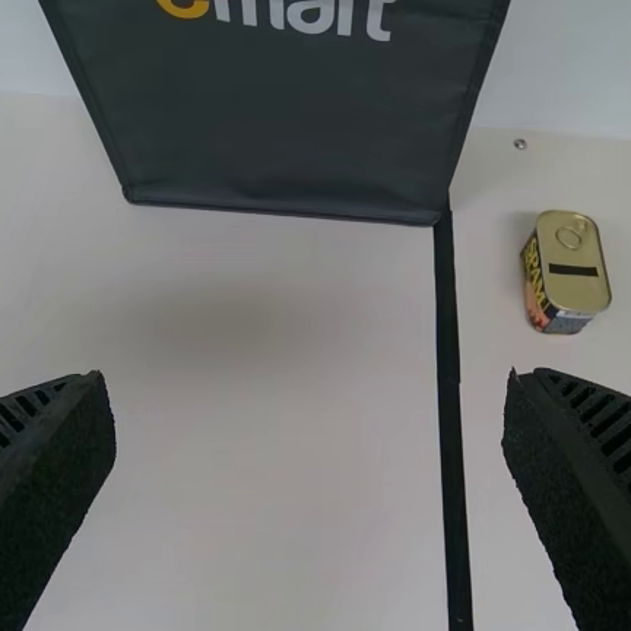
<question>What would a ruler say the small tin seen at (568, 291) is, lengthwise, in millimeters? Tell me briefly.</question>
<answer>A ruler laid along the small tin seen at (568, 291) would read about 106 mm.</answer>
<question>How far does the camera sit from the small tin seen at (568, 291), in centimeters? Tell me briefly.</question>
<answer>The camera is separated from the small tin seen at (568, 291) by 46.3 cm.</answer>
